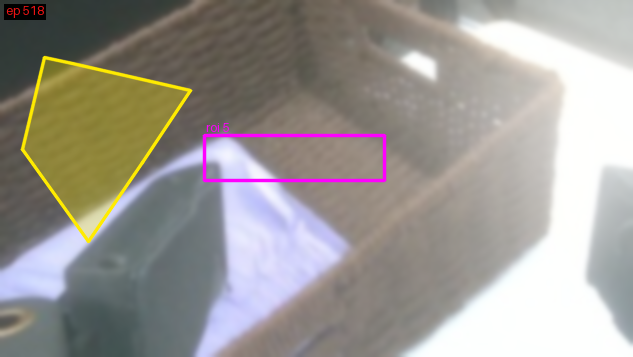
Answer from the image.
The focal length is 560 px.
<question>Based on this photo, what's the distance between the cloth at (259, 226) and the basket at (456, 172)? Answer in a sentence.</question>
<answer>Measured in 3D, the distance from the cloth at (259, 226) to the basket at (456, 172) is 161 mm.</answer>
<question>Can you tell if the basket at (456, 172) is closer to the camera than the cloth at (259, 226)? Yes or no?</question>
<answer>Yes</answer>
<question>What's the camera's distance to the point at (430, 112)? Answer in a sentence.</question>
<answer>In this image, the depth of the point at (430, 112) is roughly 387 mm.</answer>
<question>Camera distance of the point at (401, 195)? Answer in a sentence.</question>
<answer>The point at (401, 195) is at a depth of 393 mm.</answer>
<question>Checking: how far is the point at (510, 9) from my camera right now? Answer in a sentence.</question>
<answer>The distance from the camera to the point at (510, 9) is 1422 mm.</answer>
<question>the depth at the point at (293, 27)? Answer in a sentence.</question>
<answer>In camera coordinates, the point at (293, 27) has a depth of 464 mm.</answer>
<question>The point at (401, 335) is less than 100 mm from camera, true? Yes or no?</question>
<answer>No</answer>
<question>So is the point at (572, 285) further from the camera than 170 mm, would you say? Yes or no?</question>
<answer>Yes</answer>
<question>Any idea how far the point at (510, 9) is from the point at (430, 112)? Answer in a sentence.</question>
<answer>The direct distance between the point at (510, 9) and the point at (430, 112) works out to 1189 mm.</answer>
